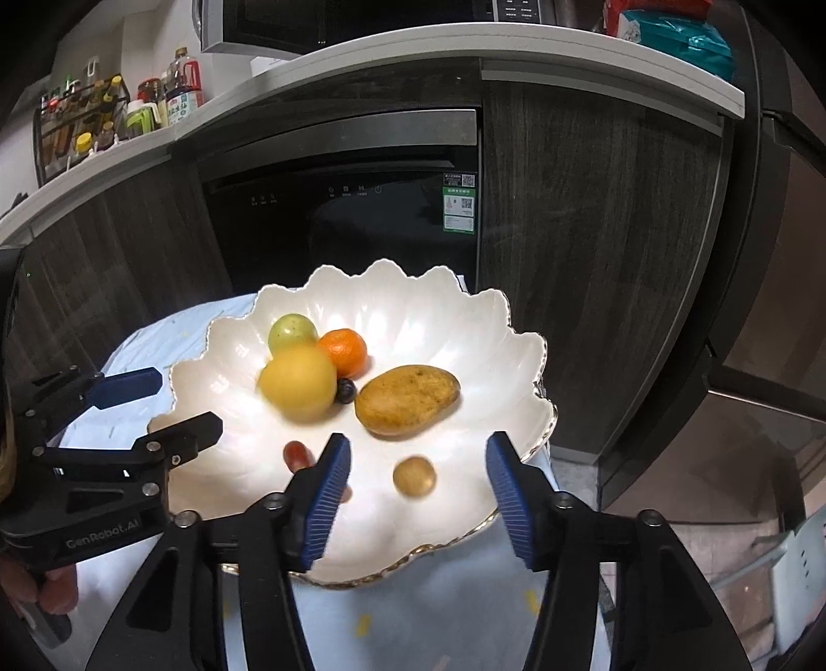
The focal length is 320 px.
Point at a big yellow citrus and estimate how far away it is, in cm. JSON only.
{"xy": [298, 382], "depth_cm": 21.3}
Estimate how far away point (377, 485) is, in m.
0.199
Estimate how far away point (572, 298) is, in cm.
41.9
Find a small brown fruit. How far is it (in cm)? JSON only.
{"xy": [414, 476], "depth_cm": 18.8}
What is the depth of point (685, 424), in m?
0.323
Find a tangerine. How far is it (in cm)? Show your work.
Pixel: (344, 351)
Opposite edges: (333, 330), (361, 375)
Size in the image = sqrt((361 - 333)^2 + (375 - 330)^2) = 53 px
Physical size: about 4.5 cm
Depth = focal length * physical size / size in the image = 320 * 4.5 / 53 = 27.2 cm
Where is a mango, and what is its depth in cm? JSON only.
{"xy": [408, 398], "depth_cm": 21.1}
